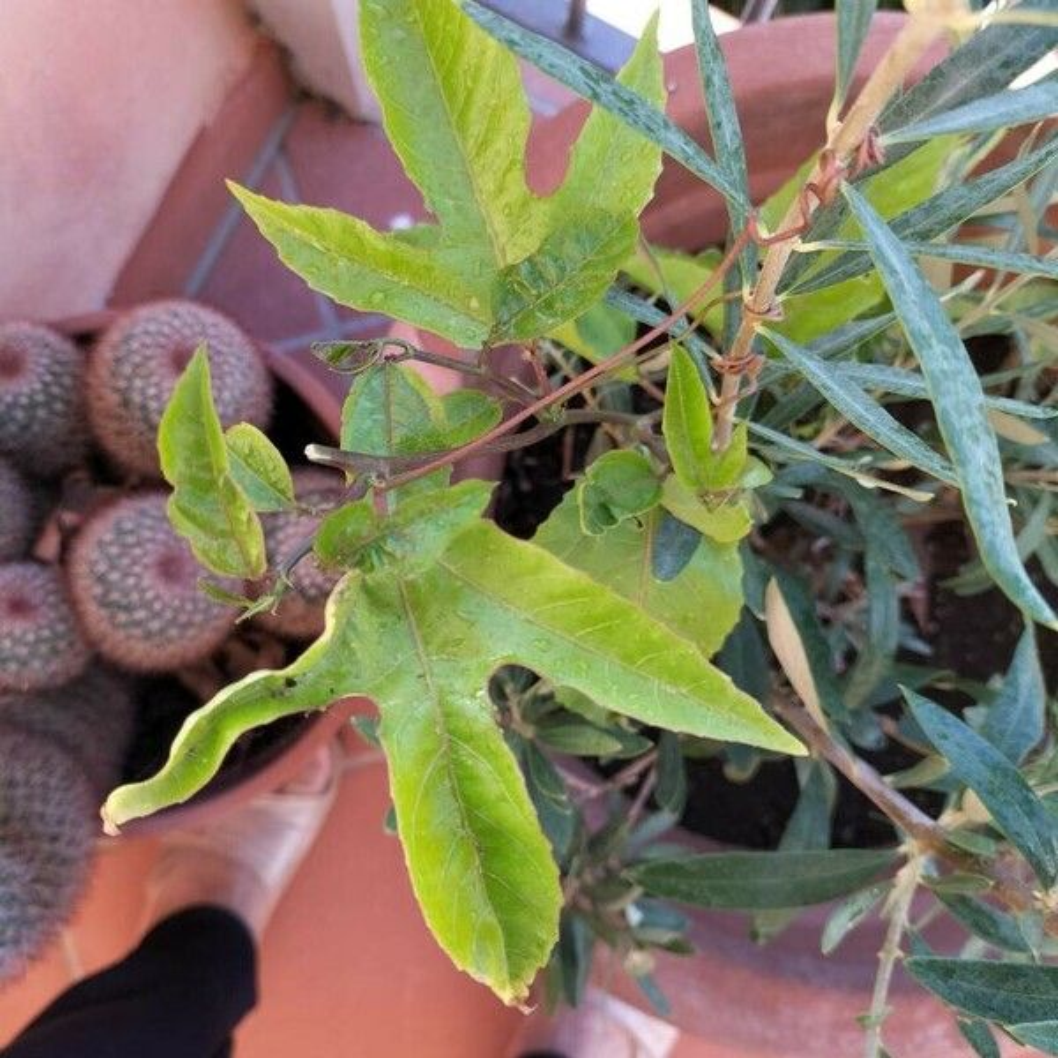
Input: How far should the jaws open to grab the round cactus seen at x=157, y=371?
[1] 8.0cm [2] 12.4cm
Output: [1]
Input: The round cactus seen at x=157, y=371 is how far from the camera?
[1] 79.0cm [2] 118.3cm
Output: [1]
